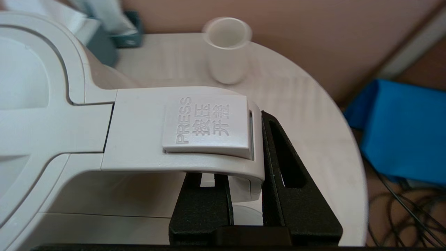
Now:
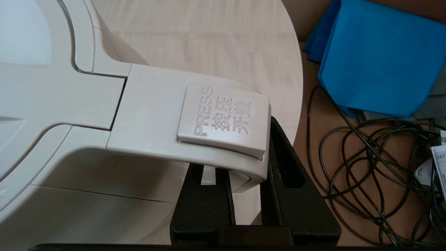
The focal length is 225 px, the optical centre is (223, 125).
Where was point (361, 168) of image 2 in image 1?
[409, 235]
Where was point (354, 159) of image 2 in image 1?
[402, 224]
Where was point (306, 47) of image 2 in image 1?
[346, 114]
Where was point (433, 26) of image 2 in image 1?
out of view
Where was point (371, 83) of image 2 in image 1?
[412, 154]
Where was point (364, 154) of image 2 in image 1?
[412, 220]
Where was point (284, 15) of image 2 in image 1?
[343, 122]
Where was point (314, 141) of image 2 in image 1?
hidden
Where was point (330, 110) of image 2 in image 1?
[373, 175]
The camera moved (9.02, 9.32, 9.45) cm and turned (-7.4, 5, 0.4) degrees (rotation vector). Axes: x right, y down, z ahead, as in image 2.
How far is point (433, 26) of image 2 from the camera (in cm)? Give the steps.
In image 1: out of view, so can't triangulate
Depth by eye ≈ 52.2 cm
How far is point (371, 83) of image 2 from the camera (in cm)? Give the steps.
In image 1: (412, 154)
Lens distortion: small
With the camera's turn undone = (412, 154) rotated by (7.4, -5, -0.4) degrees = (380, 123)
Parallax in y = 123 - 83 = 40 px
Pixels from centre = 123 - 125 = -2 px
Depth = (focal length × move down - pixels from centre × move ahead) / parallax = (225 × 9.32 - (-2) × 9.45) / 40 = (2097 - (-18.9)) / 40 = 2115.9 / 40 = 52.9 cm
